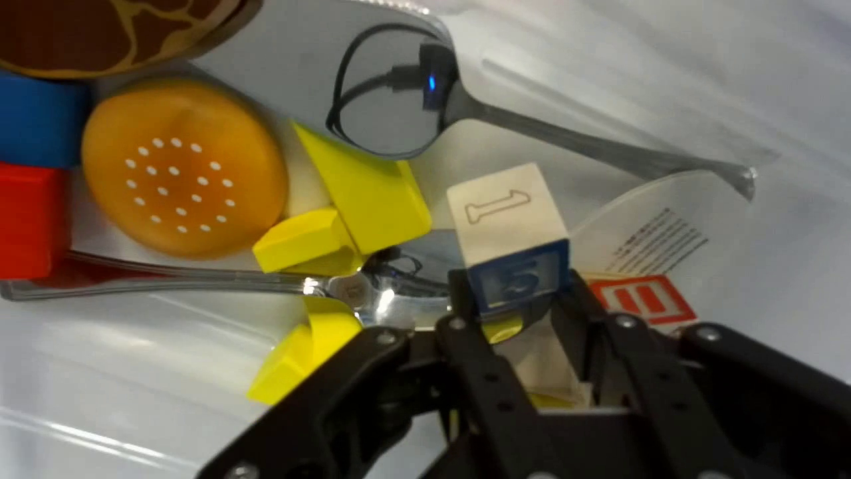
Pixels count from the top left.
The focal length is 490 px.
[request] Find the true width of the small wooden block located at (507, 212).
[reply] roughly 30 mm
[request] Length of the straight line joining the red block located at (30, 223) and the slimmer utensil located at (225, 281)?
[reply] roughly 71 mm
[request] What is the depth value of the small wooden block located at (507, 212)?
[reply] roughly 143 mm
